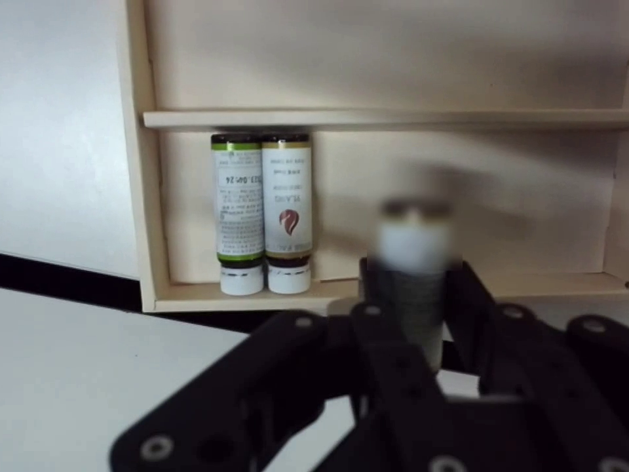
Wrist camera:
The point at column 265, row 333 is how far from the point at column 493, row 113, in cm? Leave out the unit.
16.4
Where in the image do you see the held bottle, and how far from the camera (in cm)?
column 413, row 246, 15.4cm
